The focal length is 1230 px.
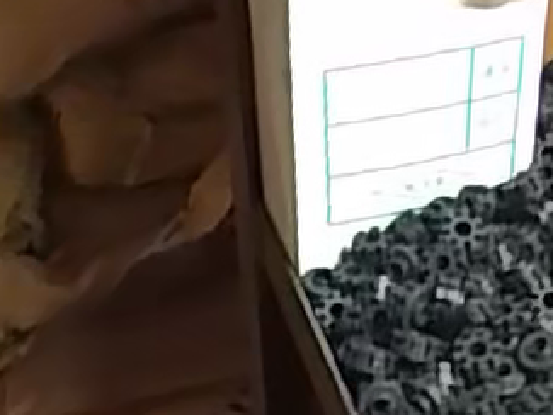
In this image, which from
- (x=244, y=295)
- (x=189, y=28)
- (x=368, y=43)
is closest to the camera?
(x=368, y=43)

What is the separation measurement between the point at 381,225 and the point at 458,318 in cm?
7.2

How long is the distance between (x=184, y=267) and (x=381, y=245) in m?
0.649

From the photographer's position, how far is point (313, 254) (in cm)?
56.2

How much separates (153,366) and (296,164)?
2.402 ft

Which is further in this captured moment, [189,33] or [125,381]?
[125,381]

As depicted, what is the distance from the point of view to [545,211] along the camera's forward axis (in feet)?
1.780

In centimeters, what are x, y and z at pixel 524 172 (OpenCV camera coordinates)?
(11.3, -1.6, 55.3)

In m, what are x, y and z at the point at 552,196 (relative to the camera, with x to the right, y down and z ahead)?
(0.124, -0.005, 0.548)

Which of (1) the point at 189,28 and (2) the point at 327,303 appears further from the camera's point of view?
(1) the point at 189,28

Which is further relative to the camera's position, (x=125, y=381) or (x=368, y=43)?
(x=125, y=381)

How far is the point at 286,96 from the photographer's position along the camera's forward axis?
0.534 meters

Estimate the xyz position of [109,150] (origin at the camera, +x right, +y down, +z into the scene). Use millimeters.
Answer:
(-147, -50, 1090)

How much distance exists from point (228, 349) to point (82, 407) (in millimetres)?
159

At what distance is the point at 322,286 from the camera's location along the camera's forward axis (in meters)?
0.557

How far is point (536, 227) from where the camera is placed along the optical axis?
0.540 metres

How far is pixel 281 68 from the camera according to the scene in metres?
0.524

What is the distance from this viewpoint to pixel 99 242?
110.0 centimetres

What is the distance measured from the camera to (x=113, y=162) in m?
1.101

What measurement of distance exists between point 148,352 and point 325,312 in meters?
0.709

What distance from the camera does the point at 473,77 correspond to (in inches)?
20.61

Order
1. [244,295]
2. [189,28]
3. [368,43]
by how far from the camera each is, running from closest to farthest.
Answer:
[368,43] → [189,28] → [244,295]

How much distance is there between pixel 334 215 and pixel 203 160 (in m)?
0.556
